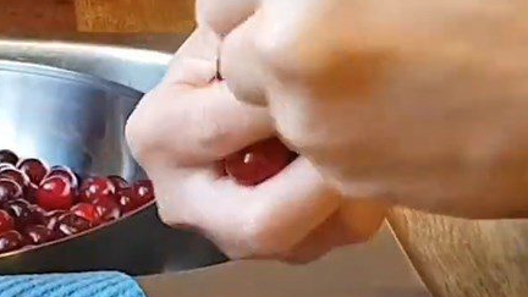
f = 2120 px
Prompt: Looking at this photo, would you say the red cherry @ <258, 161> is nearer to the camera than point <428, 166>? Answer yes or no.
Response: No

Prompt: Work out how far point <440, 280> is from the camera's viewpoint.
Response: Point <440, 280> lies at roughly 72 centimeters from the camera.

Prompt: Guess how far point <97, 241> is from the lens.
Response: Point <97, 241> lies at roughly 76 centimeters from the camera.

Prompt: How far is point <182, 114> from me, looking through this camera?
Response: Point <182, 114> appears at a camera distance of 55 centimeters.

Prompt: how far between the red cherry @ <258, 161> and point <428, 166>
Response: The actual distance between the red cherry @ <258, 161> and point <428, 166> is close to 13 centimeters.

